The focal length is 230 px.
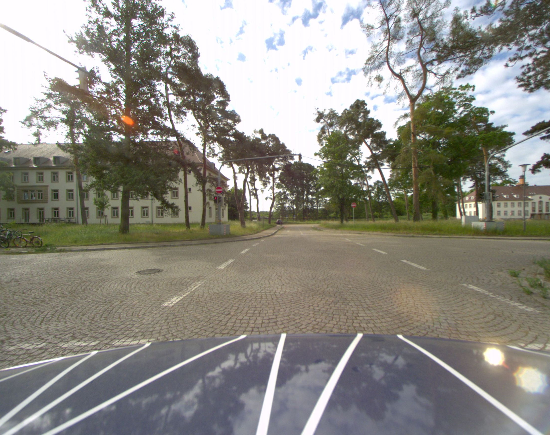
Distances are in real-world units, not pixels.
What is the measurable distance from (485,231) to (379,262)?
15833mm

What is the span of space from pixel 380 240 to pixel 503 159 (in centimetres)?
4944

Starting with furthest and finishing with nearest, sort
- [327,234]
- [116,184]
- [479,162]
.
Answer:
1. [479,162]
2. [327,234]
3. [116,184]

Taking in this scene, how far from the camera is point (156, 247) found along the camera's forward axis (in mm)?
13631

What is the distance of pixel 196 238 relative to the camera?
57.4 ft

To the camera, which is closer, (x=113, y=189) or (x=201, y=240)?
(x=113, y=189)

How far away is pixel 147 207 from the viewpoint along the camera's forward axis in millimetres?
44561

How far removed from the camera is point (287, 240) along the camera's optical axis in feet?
52.9

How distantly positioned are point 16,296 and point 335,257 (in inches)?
364

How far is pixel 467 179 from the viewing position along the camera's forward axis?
5842cm

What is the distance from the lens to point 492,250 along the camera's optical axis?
10.3 m

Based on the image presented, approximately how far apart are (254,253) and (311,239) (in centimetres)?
732

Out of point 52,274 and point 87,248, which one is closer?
point 52,274

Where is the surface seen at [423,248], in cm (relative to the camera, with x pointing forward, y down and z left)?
(1118, 160, -762)

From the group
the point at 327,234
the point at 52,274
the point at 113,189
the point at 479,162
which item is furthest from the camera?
the point at 479,162

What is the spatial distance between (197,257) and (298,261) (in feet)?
15.2

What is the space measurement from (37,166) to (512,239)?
7052 centimetres

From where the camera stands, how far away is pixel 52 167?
45364mm

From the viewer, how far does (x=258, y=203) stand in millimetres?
54945

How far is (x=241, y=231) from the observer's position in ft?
75.8

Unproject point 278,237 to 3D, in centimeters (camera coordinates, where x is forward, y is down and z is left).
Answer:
(2043, 180, -35)

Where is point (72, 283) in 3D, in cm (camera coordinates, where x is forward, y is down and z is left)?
(653, 185, 561)
